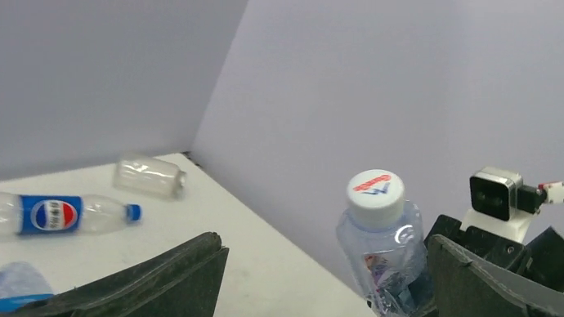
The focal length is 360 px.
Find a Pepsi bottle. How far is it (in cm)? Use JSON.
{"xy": [25, 214], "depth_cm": 50.0}
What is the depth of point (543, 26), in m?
0.63
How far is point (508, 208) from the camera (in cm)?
31.2
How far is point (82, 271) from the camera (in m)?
0.52
